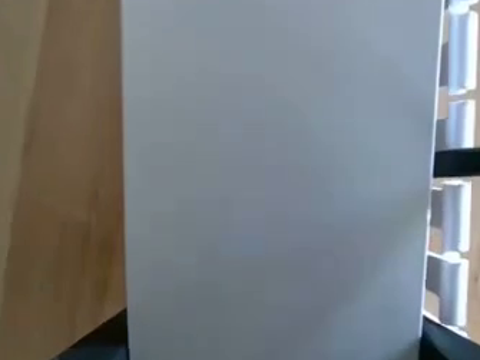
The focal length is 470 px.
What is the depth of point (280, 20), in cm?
7.2
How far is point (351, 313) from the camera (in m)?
0.077
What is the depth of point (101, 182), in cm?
12.6
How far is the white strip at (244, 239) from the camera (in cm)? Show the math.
Real size: about 4.9 cm
Edges: (126, 239), (424, 239)
Apparent size = 424 - 126 = 298 px
Depth = focal length * real size / apparent size = 470 * 4.9 / 298 = 7.7 cm
